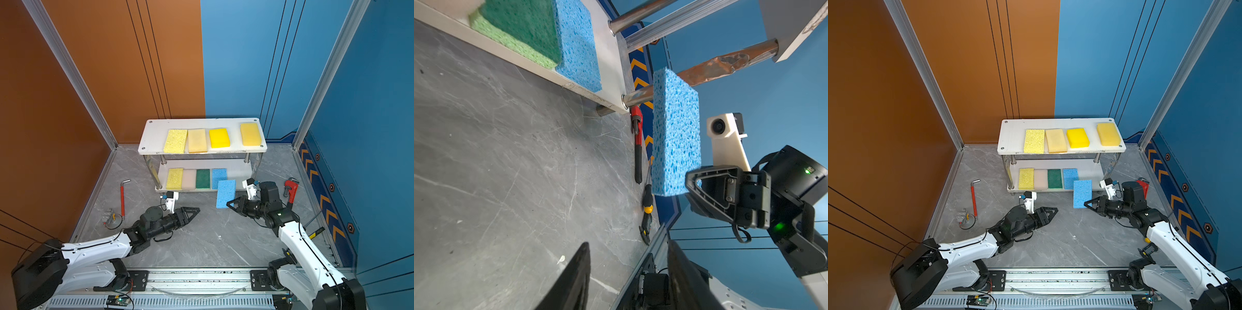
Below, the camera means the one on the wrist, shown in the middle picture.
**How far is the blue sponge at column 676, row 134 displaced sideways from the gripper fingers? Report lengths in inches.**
right: 2.1 in

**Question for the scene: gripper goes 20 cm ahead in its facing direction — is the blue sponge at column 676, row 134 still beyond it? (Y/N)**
N

